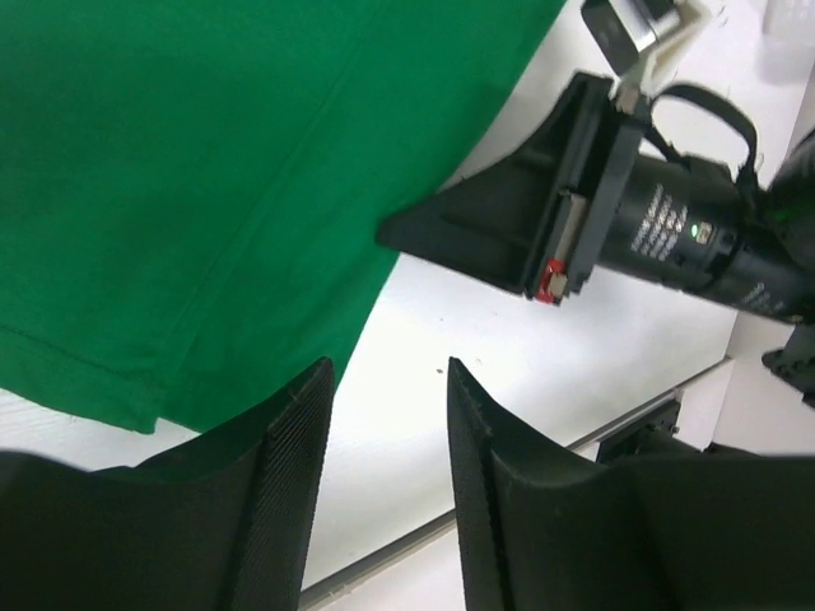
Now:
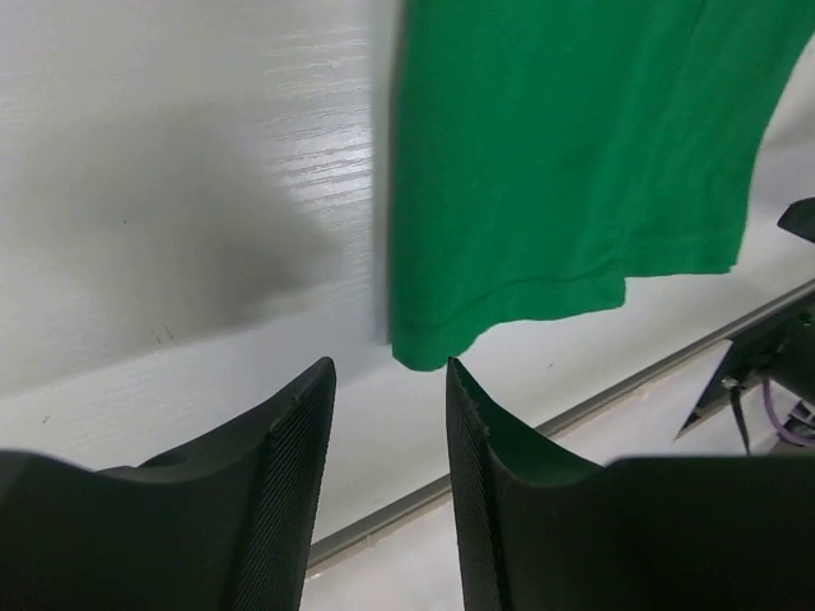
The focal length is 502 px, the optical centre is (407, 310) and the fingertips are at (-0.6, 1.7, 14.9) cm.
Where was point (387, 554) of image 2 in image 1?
[362, 602]
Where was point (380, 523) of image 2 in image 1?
[355, 575]
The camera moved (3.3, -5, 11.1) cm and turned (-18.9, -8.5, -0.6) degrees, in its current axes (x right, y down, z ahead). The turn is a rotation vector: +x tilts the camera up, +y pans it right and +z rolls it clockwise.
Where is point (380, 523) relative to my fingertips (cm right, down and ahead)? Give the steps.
In image 1: (355, 575)
Lens distortion: small
With the camera's turn undone = (355, 575) rotated by (18.9, 8.5, 0.6) degrees = (430, 388)
Shift in y = 388 - 523 = -135 px
Pixels from centre = 388 - 310 = 78 px
Depth = (focal length * move down - pixels from centre * move ahead) / shift = (502 * (-5) - 78 * 11.1) / (-135) = (-2510 - 865.8) / (-135) = -3375.8 / (-135) = 25.0 cm
Right of the camera = (x - centre x) * depth / focal length = (380 - 407) * 25.0 / 502 = -1.3 cm
Down from the camera = (y - centre y) * depth / focal length = (523 - 310) * 25.0 / 502 = 10.6 cm
From the fingertips = (right, down, depth) - fingertips = (-1.3, 10.6, 25.0) - (-0.6, 1.7, 14.9) = (-0.7, 8.9, 10.1) cm
Between the fingers? no
